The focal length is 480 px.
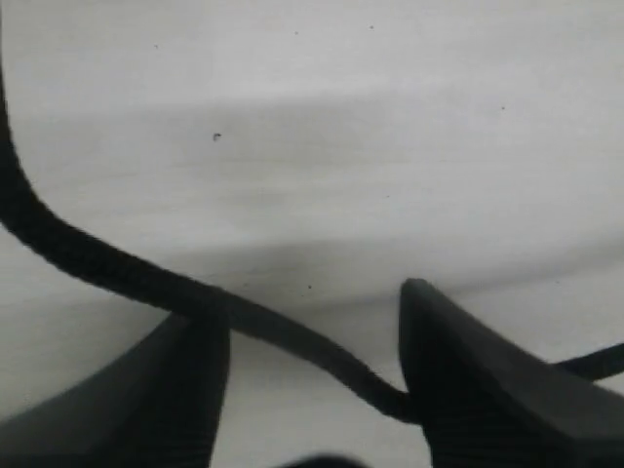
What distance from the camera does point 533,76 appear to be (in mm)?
176

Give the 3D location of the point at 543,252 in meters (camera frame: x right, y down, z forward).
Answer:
(0.088, 0.015, 0.183)

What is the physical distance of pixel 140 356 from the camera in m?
0.090

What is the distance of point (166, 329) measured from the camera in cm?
10.2

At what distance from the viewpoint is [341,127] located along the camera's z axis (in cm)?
17.9

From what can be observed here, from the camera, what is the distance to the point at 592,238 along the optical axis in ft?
0.600

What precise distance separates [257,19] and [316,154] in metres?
0.053

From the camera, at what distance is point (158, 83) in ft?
0.580

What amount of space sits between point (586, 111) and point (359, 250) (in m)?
0.097

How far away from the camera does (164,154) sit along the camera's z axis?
7.07 inches

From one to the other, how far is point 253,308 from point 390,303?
0.173ft

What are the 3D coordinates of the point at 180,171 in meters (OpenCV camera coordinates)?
(-0.049, -0.015, 0.180)

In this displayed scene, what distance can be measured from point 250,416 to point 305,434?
0.023 m

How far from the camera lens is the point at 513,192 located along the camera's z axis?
0.594 ft

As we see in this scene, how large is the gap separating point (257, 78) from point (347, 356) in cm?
11.1

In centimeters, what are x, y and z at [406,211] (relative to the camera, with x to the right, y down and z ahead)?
(3.6, 0.0, 18.2)

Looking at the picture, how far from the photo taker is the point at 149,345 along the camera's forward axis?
94 millimetres

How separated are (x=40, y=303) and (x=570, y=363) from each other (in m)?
0.205
